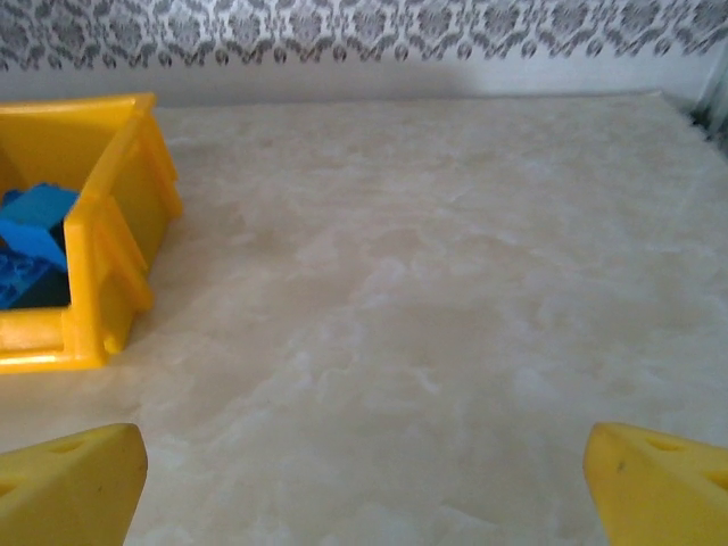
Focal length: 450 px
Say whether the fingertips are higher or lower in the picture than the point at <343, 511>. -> higher
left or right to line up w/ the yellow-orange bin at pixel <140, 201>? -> left
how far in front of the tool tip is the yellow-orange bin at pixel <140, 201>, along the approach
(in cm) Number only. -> 19.6
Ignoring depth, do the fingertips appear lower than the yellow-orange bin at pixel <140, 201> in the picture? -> yes
